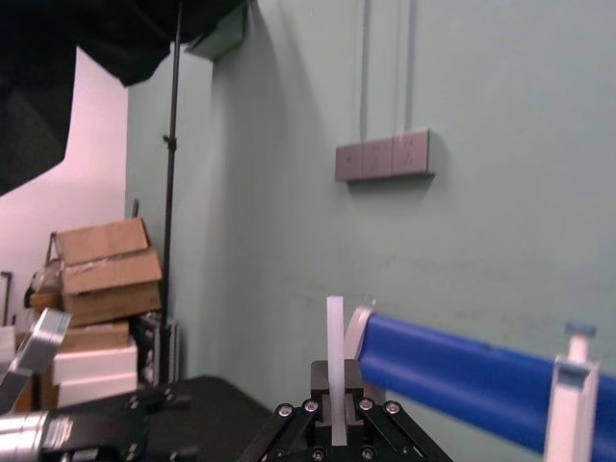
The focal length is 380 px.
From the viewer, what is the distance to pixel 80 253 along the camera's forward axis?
64.27 inches

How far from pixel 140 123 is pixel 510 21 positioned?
2.086m

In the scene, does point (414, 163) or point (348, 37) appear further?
point (348, 37)

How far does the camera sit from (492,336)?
2.260ft

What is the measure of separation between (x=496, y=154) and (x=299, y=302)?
652 millimetres

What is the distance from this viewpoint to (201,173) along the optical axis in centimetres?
157.7

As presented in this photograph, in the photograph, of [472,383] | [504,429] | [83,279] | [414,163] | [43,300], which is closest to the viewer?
[504,429]

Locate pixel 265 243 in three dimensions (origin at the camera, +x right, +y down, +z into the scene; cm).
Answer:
(-15.1, 2.2, 123.1)

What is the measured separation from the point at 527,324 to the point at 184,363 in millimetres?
1499

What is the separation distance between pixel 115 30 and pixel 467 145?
1.001 metres

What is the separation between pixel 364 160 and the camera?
2.869 ft

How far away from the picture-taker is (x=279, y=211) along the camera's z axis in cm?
117.1

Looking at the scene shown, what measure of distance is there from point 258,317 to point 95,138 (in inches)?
69.48

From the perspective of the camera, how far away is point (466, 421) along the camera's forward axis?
31.7 cm

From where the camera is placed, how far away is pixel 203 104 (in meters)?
1.560

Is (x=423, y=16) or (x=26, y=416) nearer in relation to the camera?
(x=26, y=416)

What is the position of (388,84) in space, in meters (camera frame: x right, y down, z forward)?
(0.174, -0.349, 0.861)

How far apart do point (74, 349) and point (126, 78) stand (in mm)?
1114

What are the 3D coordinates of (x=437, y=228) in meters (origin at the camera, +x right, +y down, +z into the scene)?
(0.256, -0.017, 0.771)

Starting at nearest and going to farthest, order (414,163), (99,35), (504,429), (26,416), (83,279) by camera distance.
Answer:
(504,429) → (26,416) → (414,163) → (99,35) → (83,279)

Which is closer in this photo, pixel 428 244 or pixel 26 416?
pixel 26 416

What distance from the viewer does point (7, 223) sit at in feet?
6.864

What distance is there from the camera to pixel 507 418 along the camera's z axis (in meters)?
0.295
